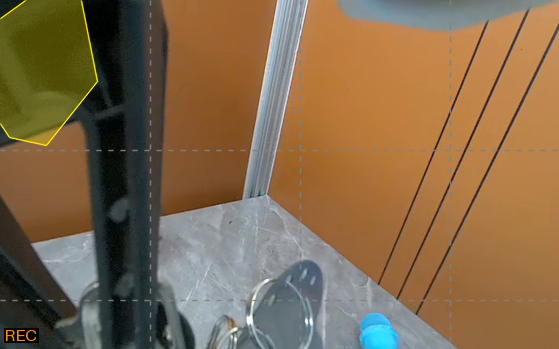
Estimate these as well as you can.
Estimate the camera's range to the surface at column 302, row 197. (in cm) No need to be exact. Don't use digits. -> eighty-one centimetres
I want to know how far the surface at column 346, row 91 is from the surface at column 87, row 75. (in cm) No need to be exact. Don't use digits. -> sixty-eight centimetres
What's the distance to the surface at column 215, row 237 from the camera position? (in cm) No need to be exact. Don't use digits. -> sixty-nine centimetres
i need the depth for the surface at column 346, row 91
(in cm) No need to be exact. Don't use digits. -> seventy centimetres
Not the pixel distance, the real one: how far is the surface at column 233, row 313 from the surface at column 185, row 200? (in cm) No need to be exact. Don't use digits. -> thirty-one centimetres
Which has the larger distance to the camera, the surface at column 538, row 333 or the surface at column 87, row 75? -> the surface at column 538, row 333
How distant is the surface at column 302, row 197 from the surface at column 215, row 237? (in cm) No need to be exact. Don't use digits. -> twenty-two centimetres
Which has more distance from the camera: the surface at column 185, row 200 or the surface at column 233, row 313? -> the surface at column 185, row 200
